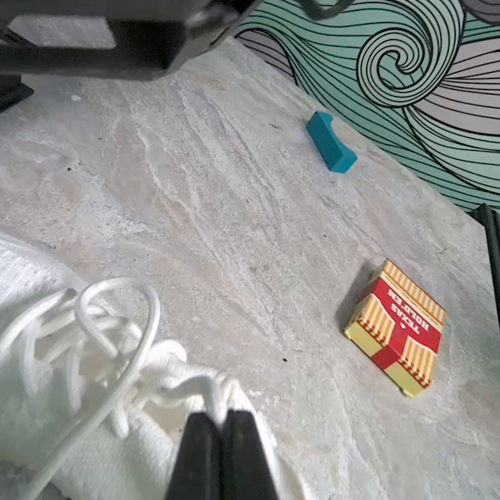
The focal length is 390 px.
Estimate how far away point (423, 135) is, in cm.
60.8
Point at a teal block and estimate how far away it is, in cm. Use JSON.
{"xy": [331, 147], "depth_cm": 46.4}
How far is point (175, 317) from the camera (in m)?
0.253
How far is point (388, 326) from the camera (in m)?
0.306
